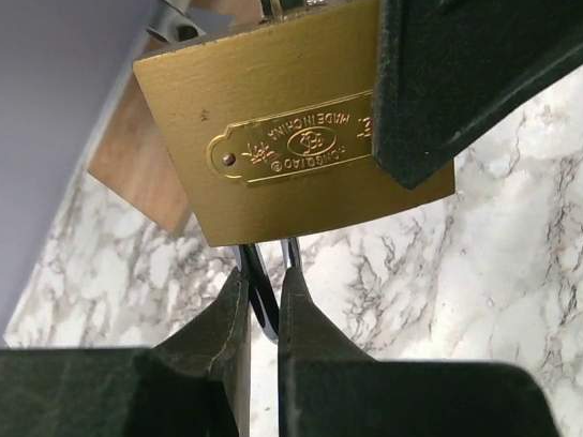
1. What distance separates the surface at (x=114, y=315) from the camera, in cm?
Approximately 54.0 cm.
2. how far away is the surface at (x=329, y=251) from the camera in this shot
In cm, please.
Approximately 40.3 cm.
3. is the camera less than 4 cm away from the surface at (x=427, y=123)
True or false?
False.
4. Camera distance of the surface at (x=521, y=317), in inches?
Approximately 12.3 in.
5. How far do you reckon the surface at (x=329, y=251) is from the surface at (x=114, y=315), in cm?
Approximately 31.4 cm.
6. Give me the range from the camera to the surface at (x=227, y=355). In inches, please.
Approximately 3.1 in.
